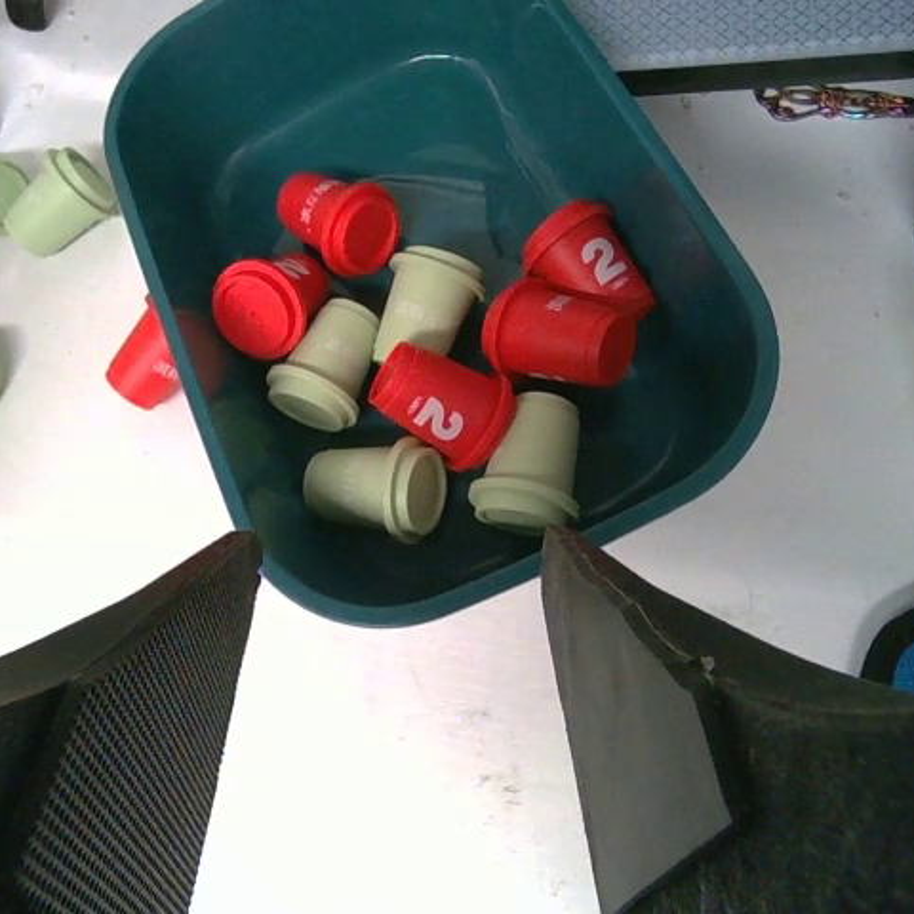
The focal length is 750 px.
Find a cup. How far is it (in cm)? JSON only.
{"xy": [456, 408], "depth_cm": 24.4}
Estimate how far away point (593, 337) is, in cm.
23.3
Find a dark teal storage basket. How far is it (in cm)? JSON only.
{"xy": [480, 105], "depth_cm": 30.9}
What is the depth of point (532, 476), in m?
0.236
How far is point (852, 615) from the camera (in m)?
0.235
